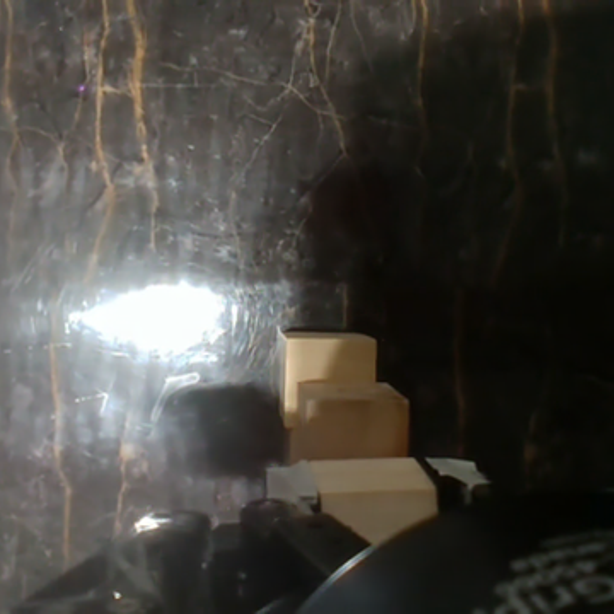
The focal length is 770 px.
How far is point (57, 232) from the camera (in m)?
0.278
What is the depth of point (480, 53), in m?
0.275
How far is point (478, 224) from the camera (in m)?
0.278
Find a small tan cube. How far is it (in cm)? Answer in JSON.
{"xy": [352, 415], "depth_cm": 22.2}
